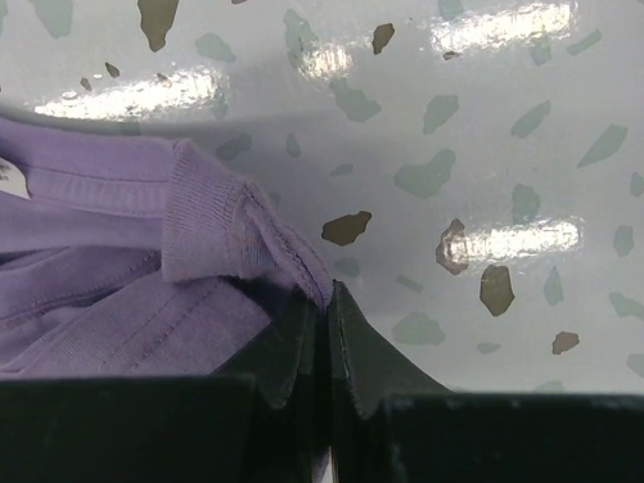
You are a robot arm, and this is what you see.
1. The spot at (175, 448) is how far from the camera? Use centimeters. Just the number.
3.1
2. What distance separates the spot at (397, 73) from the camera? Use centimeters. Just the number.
16.8
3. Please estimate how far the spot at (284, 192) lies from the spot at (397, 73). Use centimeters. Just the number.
5.8
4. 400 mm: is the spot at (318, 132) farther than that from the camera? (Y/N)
N
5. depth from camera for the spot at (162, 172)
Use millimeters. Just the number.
171
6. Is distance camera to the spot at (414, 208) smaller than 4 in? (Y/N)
N
